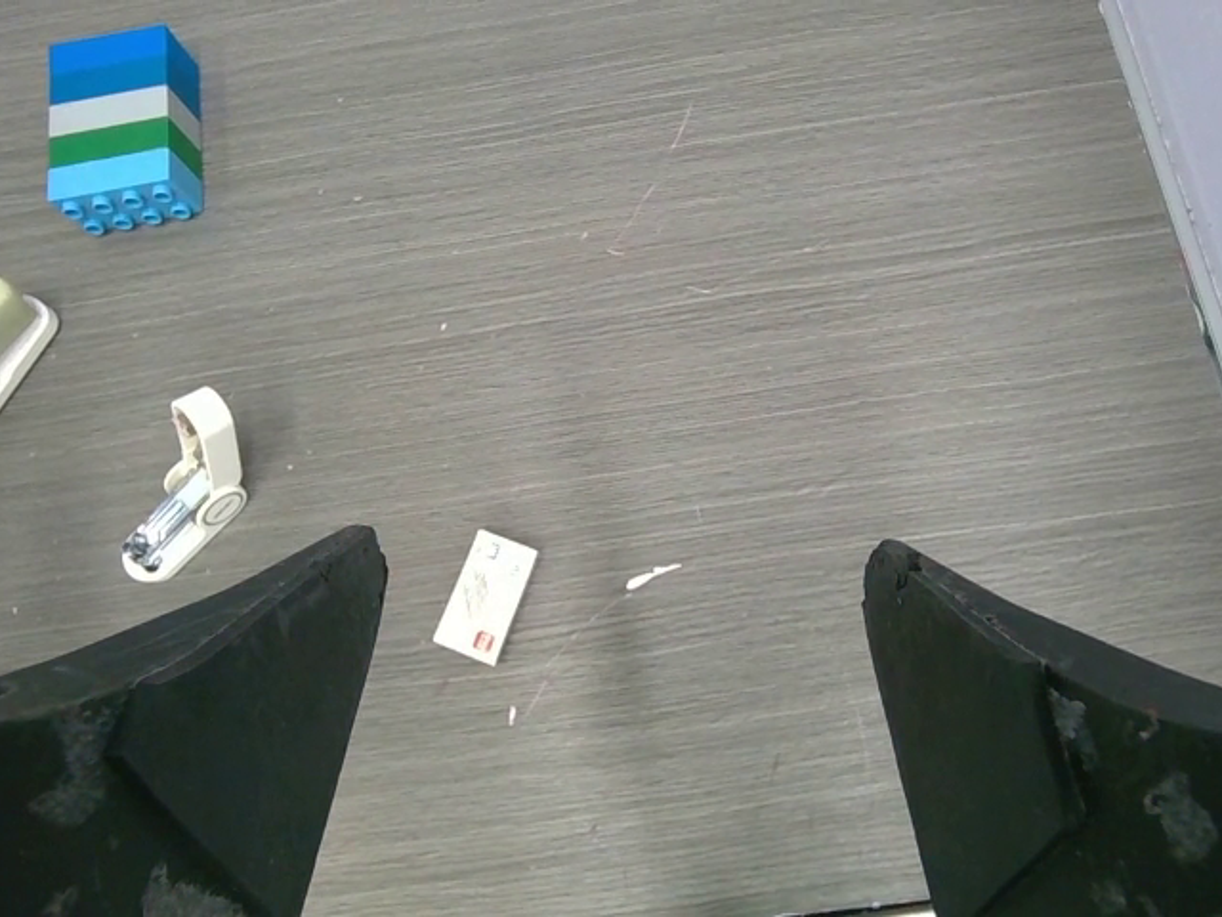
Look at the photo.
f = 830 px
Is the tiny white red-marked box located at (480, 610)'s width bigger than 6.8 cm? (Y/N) N
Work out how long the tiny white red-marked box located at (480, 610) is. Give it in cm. 5.5 cm
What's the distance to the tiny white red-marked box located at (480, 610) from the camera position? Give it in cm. 37.0 cm
